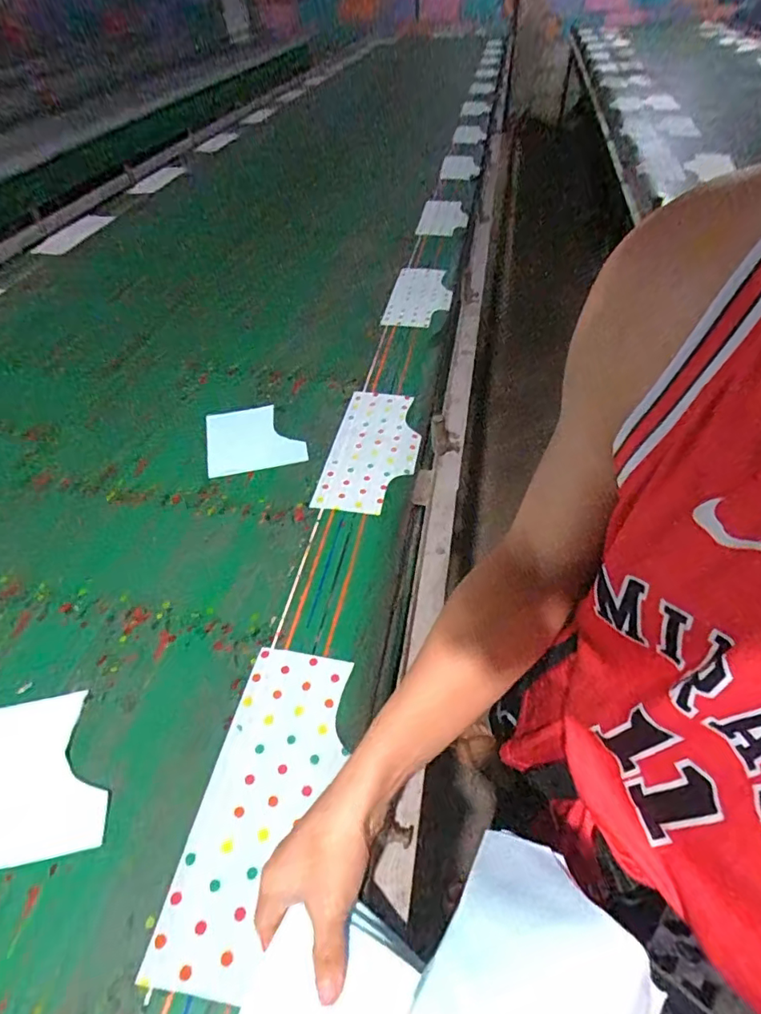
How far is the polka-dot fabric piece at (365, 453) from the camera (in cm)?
83.1
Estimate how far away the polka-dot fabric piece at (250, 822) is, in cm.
49.0
